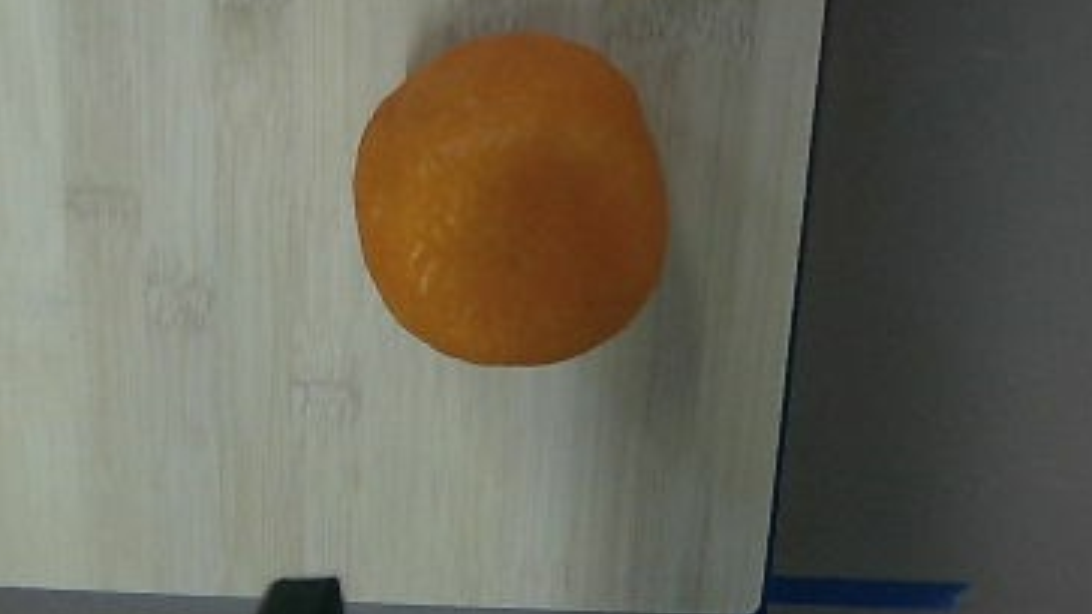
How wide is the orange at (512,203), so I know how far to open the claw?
6.6 cm
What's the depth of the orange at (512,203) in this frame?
28.8 cm
